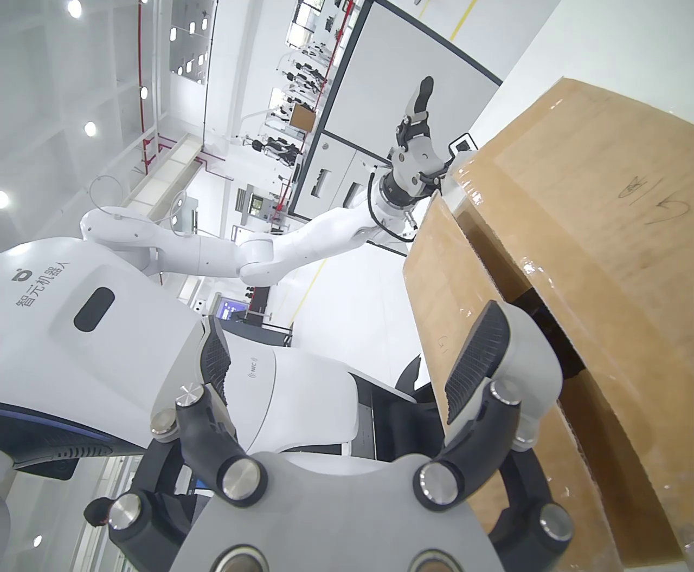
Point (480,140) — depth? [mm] 522
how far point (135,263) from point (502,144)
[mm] 616
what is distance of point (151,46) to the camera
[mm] 3905
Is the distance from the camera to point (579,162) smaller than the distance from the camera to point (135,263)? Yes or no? Yes.
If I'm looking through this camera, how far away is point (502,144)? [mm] 248
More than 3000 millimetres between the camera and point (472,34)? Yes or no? No.
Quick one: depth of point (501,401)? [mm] 74
